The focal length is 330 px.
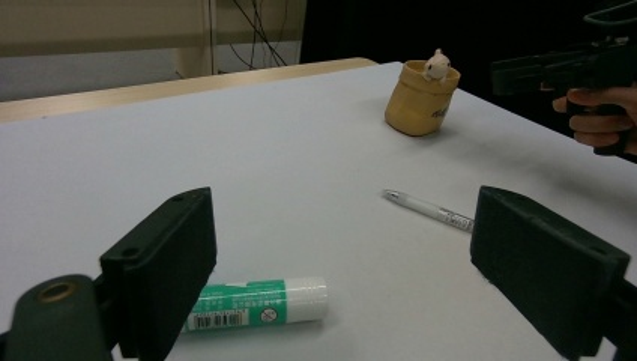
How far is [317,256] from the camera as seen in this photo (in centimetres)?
24.8

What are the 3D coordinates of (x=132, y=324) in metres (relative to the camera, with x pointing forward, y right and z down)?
(0.063, -0.036, 0.028)

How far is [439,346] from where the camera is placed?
0.673 feet

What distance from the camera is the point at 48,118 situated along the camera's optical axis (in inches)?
13.36

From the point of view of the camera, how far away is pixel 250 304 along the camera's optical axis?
185mm

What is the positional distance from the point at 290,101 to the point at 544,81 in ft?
0.971

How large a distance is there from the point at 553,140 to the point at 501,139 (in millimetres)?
95

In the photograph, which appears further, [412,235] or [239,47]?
[239,47]

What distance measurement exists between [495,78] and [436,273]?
0.213 metres

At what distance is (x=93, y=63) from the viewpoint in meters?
2.018

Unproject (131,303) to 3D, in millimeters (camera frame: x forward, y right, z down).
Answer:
(61, -35, 23)

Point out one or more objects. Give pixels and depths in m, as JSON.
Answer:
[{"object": "pen", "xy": [431, 209], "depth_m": 0.299}]

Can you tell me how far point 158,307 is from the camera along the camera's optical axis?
6.5 centimetres

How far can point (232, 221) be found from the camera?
263 mm

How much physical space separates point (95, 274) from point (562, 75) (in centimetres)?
40.8

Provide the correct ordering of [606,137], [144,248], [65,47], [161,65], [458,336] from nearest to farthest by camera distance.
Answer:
[144,248]
[458,336]
[606,137]
[65,47]
[161,65]

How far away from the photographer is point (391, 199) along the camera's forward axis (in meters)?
0.315
